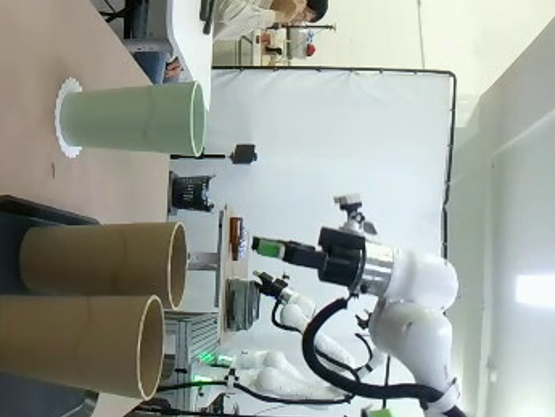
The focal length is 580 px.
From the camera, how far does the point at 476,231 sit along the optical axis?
4.46 meters

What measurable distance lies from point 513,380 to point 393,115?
7.222 ft

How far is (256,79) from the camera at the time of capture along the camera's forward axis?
3.50 meters

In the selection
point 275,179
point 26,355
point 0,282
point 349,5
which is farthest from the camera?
point 349,5

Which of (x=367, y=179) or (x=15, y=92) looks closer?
(x=15, y=92)

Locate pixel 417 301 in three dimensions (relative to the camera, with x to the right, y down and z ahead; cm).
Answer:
(23.1, 15.1, 93.1)

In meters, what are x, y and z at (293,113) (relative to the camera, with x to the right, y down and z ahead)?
(0.103, -0.572, 3.499)

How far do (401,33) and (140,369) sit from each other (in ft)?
13.46

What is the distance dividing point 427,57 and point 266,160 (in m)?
1.60

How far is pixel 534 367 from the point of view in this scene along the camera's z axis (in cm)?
374.3

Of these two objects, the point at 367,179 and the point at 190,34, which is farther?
the point at 367,179

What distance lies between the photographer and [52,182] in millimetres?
626

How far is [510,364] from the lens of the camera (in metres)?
4.10

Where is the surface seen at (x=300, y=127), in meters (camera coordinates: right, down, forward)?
(0.140, -0.484, 3.498)

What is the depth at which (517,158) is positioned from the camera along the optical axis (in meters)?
4.28

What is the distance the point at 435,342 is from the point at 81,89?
657 mm

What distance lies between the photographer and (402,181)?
351.3 cm

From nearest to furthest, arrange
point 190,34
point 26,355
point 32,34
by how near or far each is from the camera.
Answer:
point 26,355
point 32,34
point 190,34

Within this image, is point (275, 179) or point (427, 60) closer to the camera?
point (275, 179)

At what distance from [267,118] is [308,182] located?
457 mm

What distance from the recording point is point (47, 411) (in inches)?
23.86

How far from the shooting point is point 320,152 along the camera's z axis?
349.9cm

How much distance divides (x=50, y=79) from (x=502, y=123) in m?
4.48
